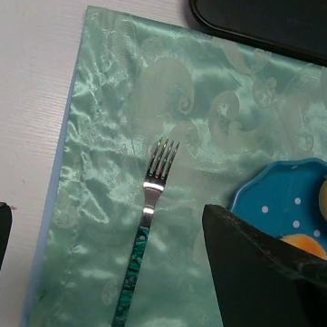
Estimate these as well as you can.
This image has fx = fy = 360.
(1) my fingertips and the fork at <135, 262>: how far apart?
Solution: ~25.0 centimetres
